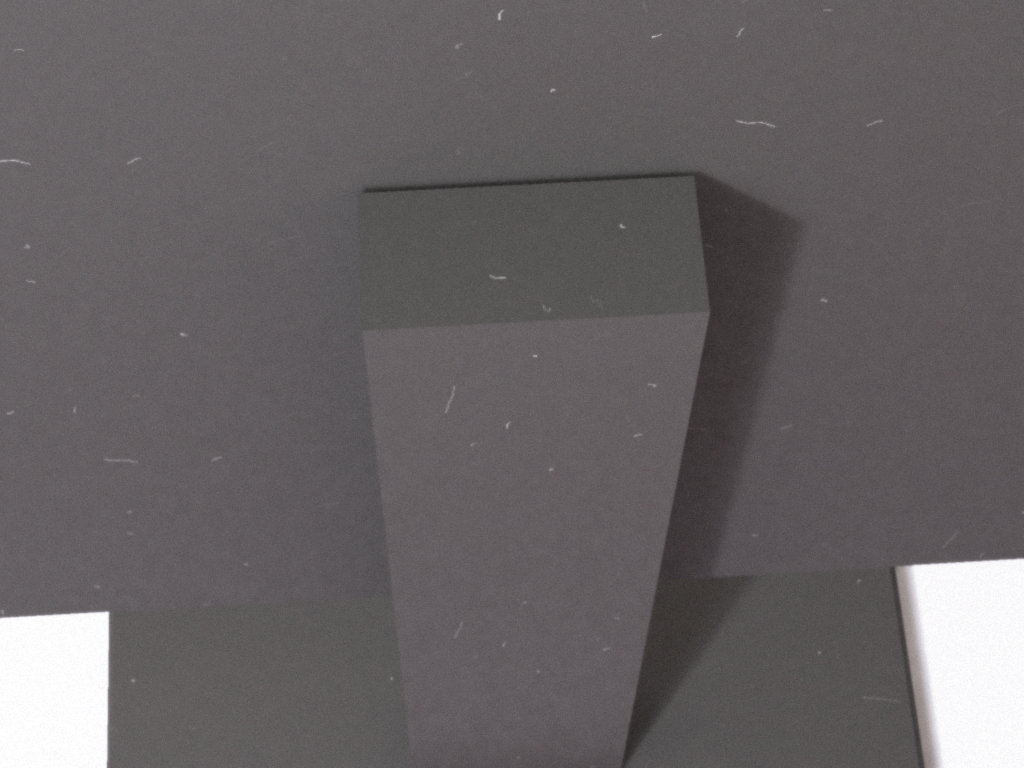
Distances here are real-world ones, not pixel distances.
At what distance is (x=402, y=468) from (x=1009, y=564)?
28.6 cm

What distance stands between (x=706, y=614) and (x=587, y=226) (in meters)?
0.275

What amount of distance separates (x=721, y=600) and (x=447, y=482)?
22.5 cm

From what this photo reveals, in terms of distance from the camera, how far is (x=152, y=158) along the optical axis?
0.350m

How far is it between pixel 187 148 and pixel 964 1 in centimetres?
12.1

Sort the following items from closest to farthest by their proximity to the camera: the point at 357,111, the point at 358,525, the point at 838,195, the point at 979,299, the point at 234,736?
the point at 357,111 < the point at 838,195 < the point at 979,299 < the point at 358,525 < the point at 234,736

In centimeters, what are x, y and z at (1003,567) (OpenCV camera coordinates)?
(14.0, 5.2, 63.3)

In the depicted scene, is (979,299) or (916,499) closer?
(979,299)

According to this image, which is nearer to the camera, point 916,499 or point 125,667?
point 916,499

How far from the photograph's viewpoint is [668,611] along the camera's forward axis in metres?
0.615

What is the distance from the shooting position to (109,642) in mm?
612

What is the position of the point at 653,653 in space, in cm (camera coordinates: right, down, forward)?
(3.9, 7.4, 61.0)

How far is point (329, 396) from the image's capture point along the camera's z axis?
43.3cm

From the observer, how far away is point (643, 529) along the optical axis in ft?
1.426

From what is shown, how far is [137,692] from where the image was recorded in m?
0.604

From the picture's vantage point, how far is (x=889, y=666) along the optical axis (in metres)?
0.609

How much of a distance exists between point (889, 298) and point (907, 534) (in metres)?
0.124

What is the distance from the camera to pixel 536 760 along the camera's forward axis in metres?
0.578

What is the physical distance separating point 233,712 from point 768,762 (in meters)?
0.145

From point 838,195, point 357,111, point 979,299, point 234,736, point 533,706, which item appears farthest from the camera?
point 234,736

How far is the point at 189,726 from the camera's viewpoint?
0.600m

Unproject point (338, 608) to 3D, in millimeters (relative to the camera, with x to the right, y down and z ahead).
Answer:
(-48, 62, 615)
